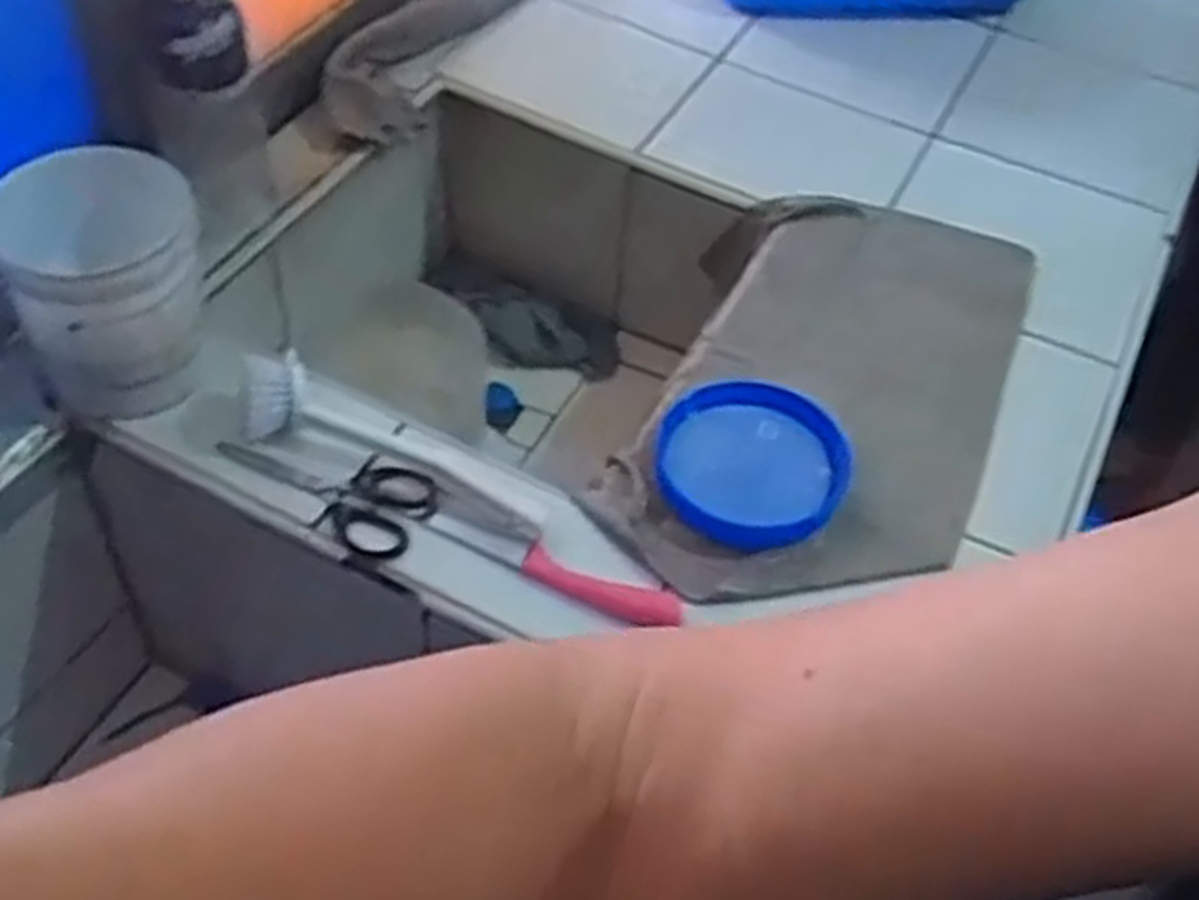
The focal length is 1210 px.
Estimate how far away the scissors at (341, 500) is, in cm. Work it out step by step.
Opposite edges: (217, 450), (433, 483)
Physical size parallel to the image plane ≈ 13.7 cm
Size in pixels = √((433 - 217)² + (483 - 450)²) = 219 px
Distance from the camera = focal length · physical size / size in pixels = 1210 · 13.7 / 219 = 75.7 cm
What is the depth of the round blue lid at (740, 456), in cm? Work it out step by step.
Opposite edges: (653, 463), (853, 463)
Physical size parallel to the image plane ≈ 12.9 cm
Size in pixels = 853 - 653 = 200 px
Distance from the camera = focal length · physical size / size in pixels = 1210 · 12.9 / 200 = 78.0 cm
